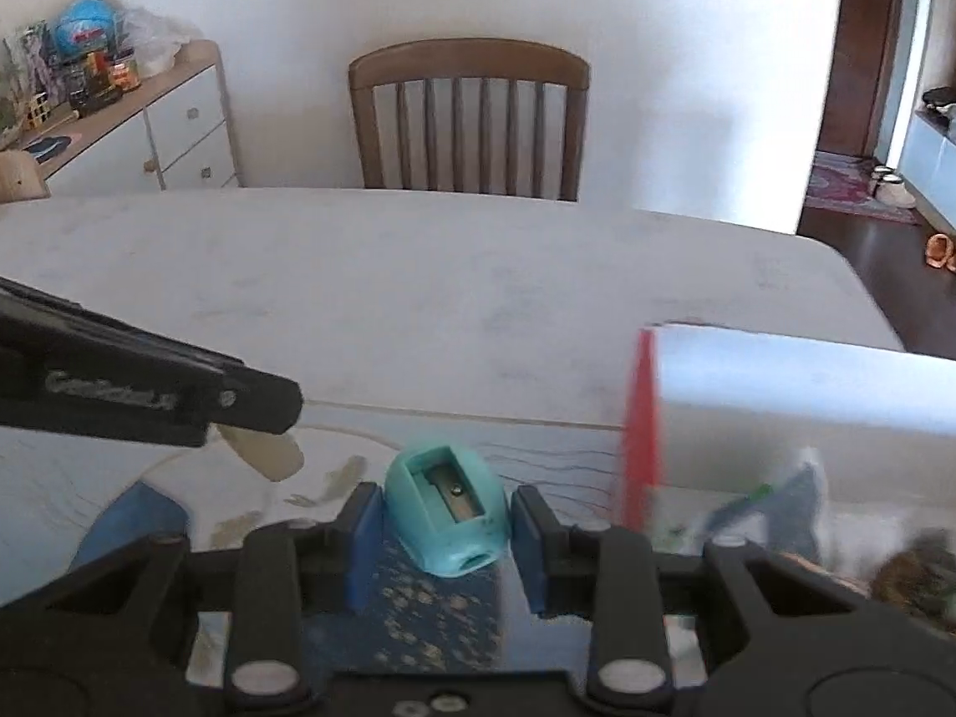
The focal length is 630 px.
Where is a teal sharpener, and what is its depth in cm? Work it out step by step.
Position in the image: (443, 498)
Edge pixels: (420, 444), (474, 570)
Size in the image = sqrt((474 - 420)^2 + (570 - 444)^2) = 137 px
Actual size ≈ 3.2 cm
Depth = focal length * actual size / size in the image = 630 * 3.2 / 137 = 14.7 cm
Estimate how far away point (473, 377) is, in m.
0.41
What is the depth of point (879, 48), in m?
2.15
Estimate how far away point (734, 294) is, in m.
0.47
